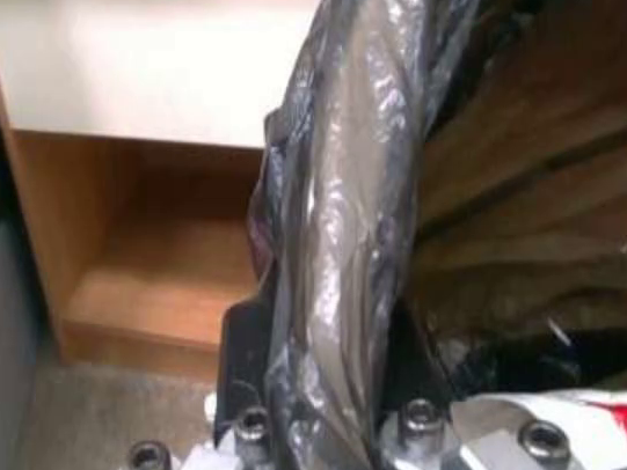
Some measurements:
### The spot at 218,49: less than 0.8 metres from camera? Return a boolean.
True

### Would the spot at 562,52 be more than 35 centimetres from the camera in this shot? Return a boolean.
False

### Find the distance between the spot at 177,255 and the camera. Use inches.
Maybe 31.1 inches.

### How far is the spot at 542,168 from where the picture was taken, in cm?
It's about 20.5 centimetres away.

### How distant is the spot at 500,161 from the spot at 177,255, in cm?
Roughly 64.5 centimetres.

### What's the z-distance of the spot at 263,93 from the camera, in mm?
Looks like 520 millimetres.

